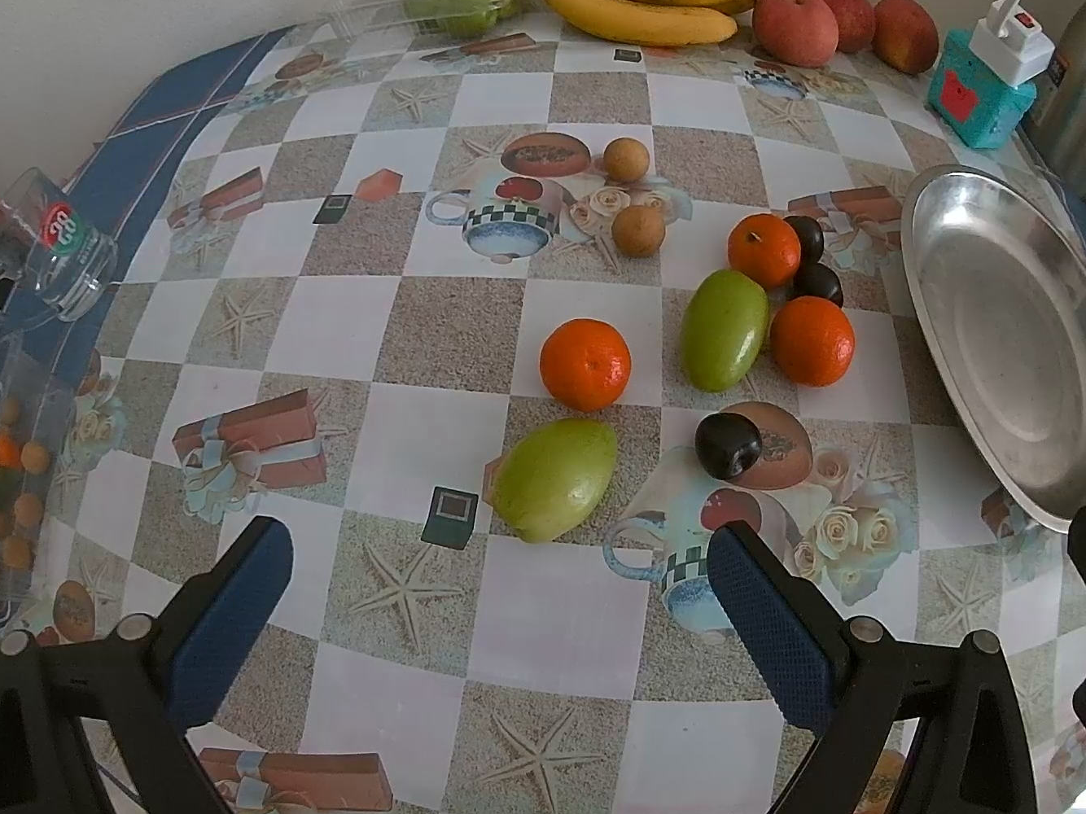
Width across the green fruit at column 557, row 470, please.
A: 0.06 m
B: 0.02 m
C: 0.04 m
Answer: C
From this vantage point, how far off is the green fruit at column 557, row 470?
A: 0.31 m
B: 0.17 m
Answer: B
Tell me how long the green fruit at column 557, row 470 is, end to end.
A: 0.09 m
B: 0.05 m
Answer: B
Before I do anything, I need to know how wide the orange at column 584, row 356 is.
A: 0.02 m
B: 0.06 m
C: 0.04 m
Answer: C
